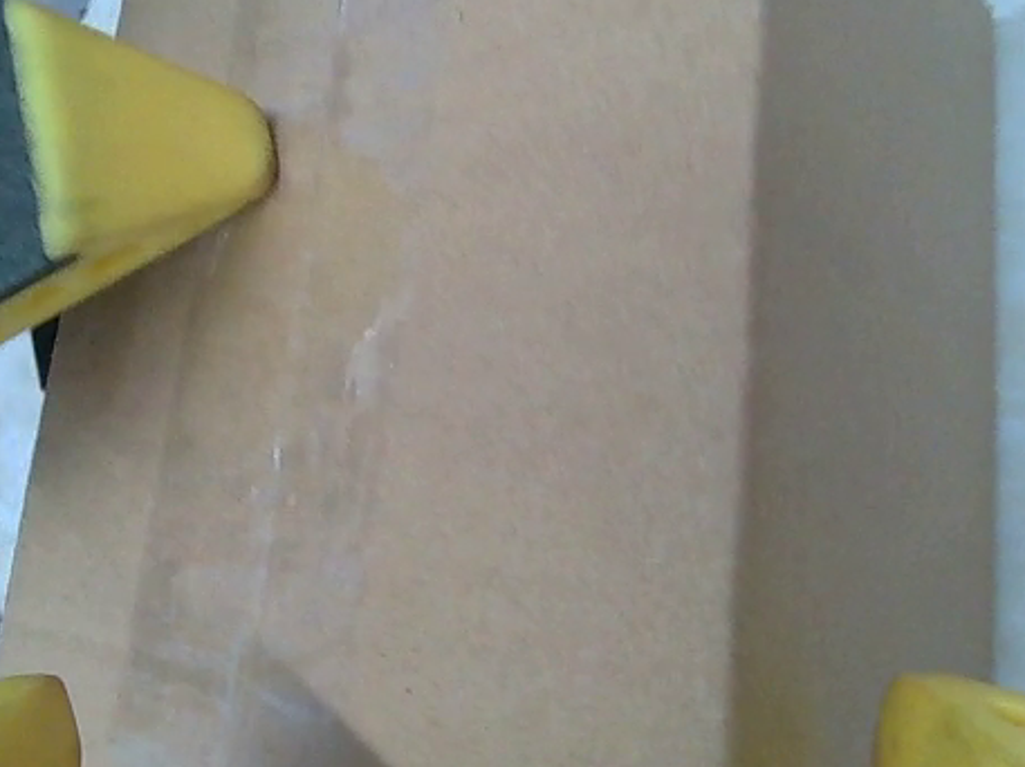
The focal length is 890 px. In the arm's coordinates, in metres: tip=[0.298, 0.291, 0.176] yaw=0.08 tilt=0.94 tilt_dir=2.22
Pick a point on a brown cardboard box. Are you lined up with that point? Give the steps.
Brown cardboard box: pixel (573, 409)
Going straight down, the gripper lands at: (477, 719)
Offset right in the picture: about 0.015 m
Offset up in the picture: about 0.031 m
Picture right, in the arm's axes = (cos(yaw), sin(yaw)) = (cos(0.08), sin(0.08)) = (0.997, 0.080)
Picture up, in the arm's axes = (-sin(yaw), cos(yaw)) = (-0.080, 0.997)
Move = offset right * picture right + offset up * picture up = 0.015 * (0.997, 0.080) + 0.031 * (-0.080, 0.997) = (0.012, 0.032) m
New position = tip + move = (0.298, 0.291) + (0.012, 0.032) = (0.310, 0.323) m
Length of the move = sqrt(0.012^2 + 0.032^2) = 0.034 m
Lined up (within 0.02 m)? 0.034 >= 0.02, so no
